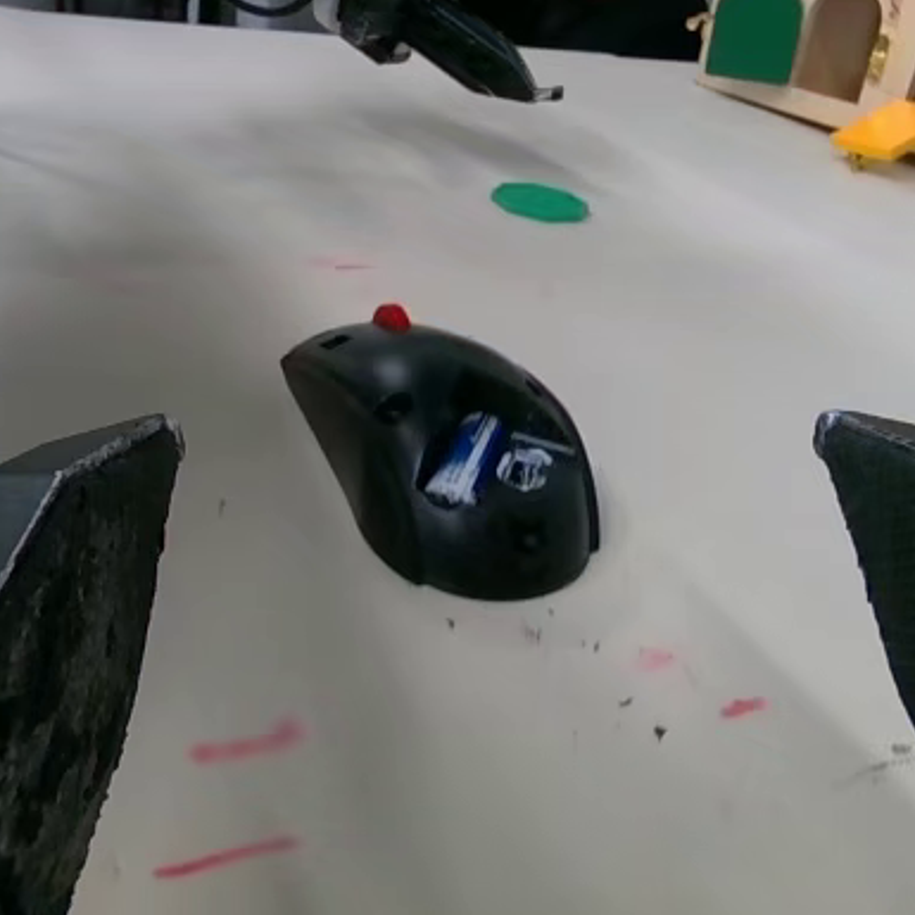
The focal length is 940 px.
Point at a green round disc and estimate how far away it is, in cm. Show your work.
Position in the image: (531, 200)
Endpoints: (496, 191), (588, 214)
Span in the image = √((588 - 496)² + (214 - 191)²) = 95 px
Actual span ≈ 4.8 cm
Depth = focal length × actual span / span in the image = 940 × 4.8 / 95 = 47.5 cm
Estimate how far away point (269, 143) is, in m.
0.495
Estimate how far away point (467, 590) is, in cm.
20.8
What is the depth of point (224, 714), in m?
0.169
